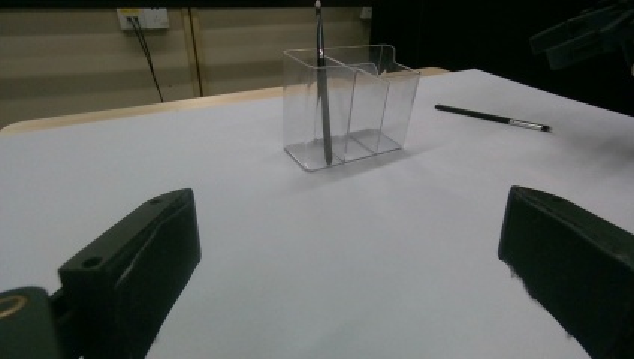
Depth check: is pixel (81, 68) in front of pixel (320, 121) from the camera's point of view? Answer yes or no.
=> No
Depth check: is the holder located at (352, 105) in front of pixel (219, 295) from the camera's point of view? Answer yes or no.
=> No
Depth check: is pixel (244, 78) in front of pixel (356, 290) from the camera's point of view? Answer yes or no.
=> No
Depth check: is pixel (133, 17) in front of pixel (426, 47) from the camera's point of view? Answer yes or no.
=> Yes
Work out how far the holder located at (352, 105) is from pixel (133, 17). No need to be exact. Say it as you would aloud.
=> One hundred twenty-six centimetres
